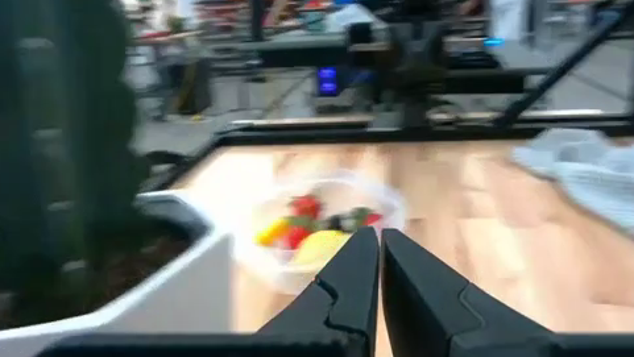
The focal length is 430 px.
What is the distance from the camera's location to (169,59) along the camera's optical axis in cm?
345.9

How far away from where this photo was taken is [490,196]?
0.488 m

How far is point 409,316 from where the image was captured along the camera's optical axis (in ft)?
0.251

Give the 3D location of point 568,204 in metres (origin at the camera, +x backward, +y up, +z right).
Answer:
(-0.457, -0.029, 0.279)

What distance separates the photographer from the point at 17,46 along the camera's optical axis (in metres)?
0.164

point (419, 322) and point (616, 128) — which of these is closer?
point (419, 322)

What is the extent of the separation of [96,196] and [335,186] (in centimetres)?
29.7

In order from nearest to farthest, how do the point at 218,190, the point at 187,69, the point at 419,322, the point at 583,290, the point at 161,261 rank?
the point at 419,322 → the point at 161,261 → the point at 583,290 → the point at 218,190 → the point at 187,69

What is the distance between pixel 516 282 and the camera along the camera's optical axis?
0.344m

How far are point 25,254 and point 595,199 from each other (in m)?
0.507

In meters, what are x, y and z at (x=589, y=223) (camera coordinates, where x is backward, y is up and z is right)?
(-0.422, -0.046, 0.280)

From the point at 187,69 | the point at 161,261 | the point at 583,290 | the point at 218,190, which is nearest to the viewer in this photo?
the point at 161,261

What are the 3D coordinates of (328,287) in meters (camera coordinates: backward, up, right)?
(-0.072, -0.018, 0.002)

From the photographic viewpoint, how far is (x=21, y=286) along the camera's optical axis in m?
0.197

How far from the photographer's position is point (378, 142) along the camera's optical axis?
0.681 meters

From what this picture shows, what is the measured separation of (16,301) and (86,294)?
3.1 cm

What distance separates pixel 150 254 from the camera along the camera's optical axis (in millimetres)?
235

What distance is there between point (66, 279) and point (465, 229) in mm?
352

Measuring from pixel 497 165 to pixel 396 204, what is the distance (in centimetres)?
21.9

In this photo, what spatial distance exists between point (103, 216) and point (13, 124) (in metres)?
0.057

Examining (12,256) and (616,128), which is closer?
(12,256)

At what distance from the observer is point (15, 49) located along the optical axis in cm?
16.4

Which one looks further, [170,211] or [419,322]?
[170,211]
